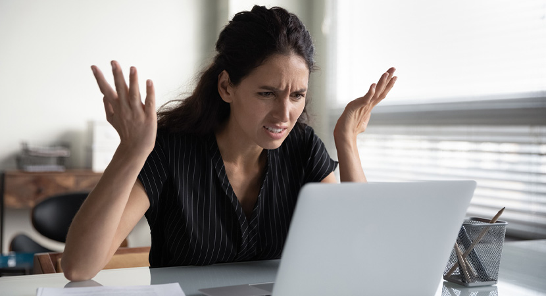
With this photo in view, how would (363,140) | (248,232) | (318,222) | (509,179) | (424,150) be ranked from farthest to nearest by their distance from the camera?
(363,140), (424,150), (509,179), (248,232), (318,222)

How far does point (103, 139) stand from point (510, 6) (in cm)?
254

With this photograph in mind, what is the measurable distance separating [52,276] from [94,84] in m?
2.99

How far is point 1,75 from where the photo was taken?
11.6 ft

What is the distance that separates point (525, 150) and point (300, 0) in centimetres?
216

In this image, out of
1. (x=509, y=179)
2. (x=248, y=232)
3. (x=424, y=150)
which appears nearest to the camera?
(x=248, y=232)

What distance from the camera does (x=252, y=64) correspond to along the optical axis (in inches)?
50.1

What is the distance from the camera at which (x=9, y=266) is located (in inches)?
105

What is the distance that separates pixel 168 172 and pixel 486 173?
172 centimetres

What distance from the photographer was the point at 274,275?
3.51ft

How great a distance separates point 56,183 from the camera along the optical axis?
132 inches

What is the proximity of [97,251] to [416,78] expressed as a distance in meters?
2.28

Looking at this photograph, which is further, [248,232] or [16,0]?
[16,0]

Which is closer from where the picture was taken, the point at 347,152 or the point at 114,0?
the point at 347,152

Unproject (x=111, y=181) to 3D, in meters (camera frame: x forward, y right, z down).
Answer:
(1.00, -0.30, 0.06)

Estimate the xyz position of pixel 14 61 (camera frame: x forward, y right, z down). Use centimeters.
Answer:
(356, -172, -58)

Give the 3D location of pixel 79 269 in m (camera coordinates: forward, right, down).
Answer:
(0.98, -0.35, 0.22)

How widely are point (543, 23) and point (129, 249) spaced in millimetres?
1861

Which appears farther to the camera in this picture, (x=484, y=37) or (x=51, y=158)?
(x=51, y=158)

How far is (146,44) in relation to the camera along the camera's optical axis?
155 inches

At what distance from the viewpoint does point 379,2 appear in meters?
3.25

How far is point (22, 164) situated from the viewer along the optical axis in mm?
3398

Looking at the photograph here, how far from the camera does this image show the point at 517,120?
7.52ft
